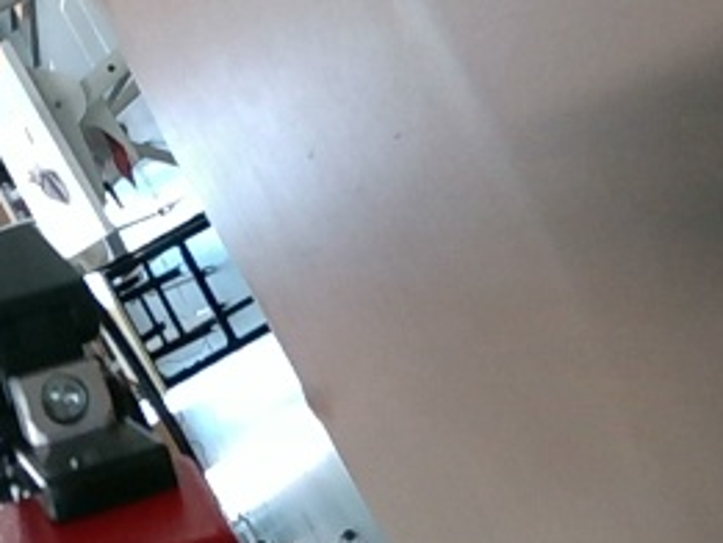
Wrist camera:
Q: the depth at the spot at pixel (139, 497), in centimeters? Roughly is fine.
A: 16
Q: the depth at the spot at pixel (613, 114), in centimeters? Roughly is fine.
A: 53
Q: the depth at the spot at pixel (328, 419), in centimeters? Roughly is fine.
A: 134
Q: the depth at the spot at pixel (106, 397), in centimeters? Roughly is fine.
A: 18
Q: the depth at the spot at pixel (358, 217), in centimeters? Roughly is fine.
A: 90
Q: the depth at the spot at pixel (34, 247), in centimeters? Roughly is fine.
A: 22
